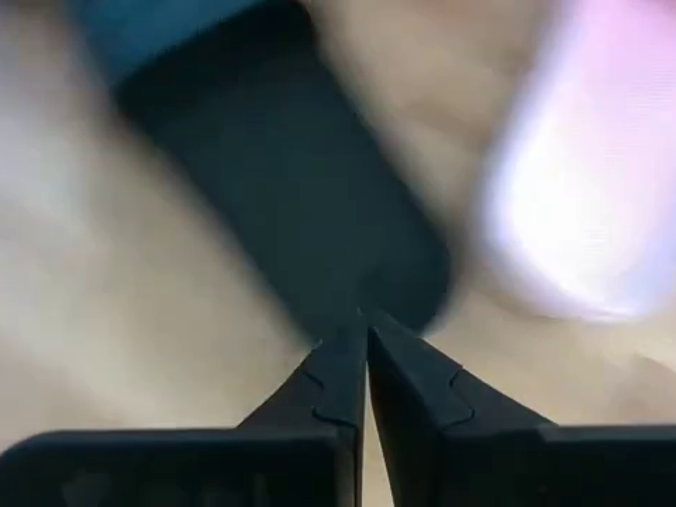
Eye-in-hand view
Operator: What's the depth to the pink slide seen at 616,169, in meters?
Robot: 0.173
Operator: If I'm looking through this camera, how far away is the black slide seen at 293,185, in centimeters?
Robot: 20.0
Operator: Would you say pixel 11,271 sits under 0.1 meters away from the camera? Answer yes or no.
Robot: No.
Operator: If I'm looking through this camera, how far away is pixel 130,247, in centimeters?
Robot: 20.3
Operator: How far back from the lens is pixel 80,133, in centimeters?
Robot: 21.4
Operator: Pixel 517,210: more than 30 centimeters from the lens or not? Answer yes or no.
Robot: No.
